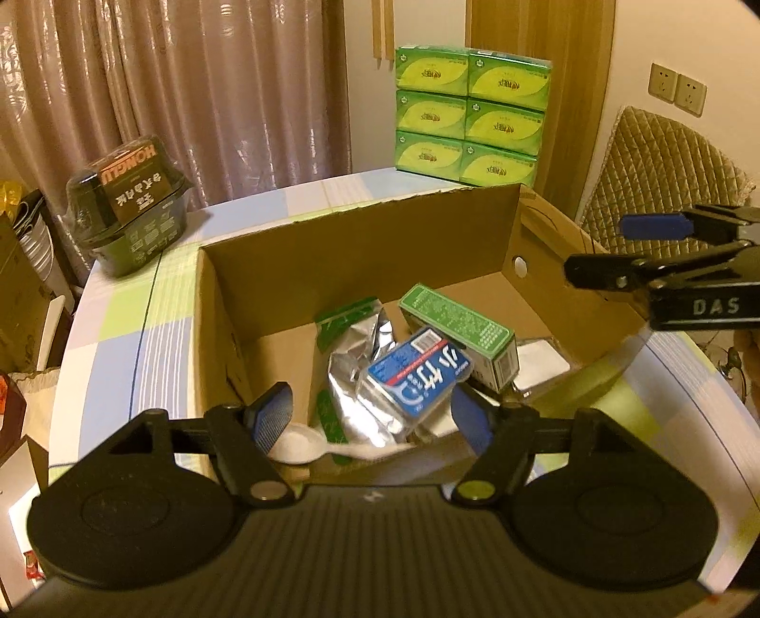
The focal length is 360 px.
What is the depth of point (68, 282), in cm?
117.2
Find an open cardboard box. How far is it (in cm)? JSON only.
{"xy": [361, 247], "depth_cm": 33.6}
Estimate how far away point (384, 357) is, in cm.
26.3
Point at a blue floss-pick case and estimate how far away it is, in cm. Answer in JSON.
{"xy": [418, 376], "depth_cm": 25.4}
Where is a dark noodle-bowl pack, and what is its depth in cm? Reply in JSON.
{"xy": [131, 205], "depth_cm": 39.7}
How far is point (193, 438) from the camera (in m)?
0.086
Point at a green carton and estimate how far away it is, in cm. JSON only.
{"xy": [456, 328], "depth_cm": 28.0}
